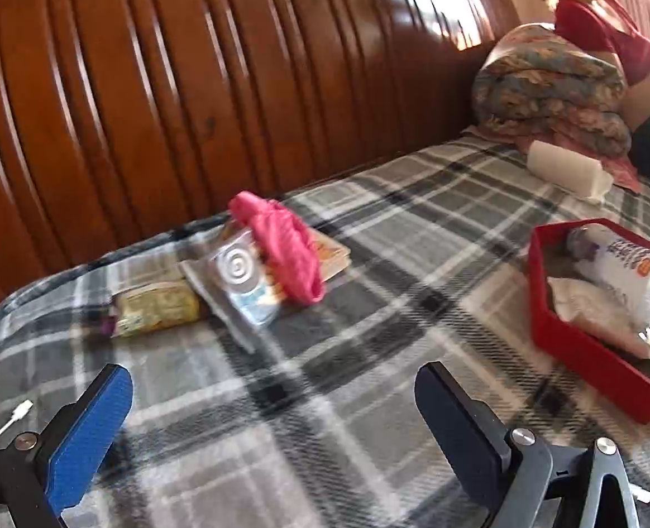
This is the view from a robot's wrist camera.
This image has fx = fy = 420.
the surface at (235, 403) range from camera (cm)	31.7
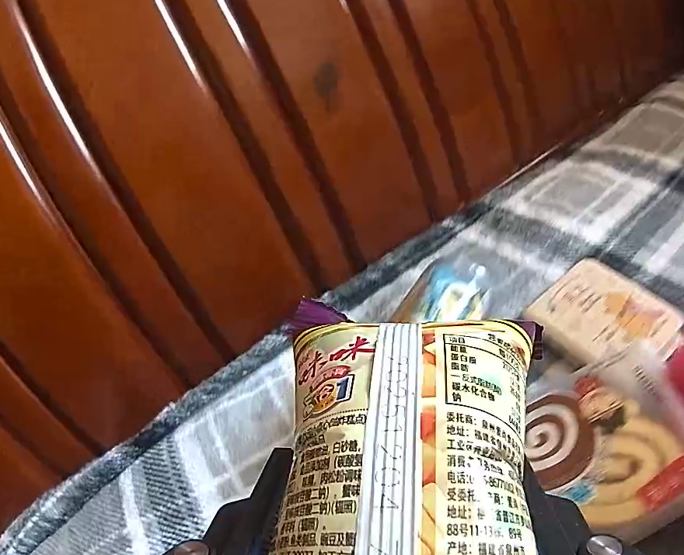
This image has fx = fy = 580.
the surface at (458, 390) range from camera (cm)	9.0
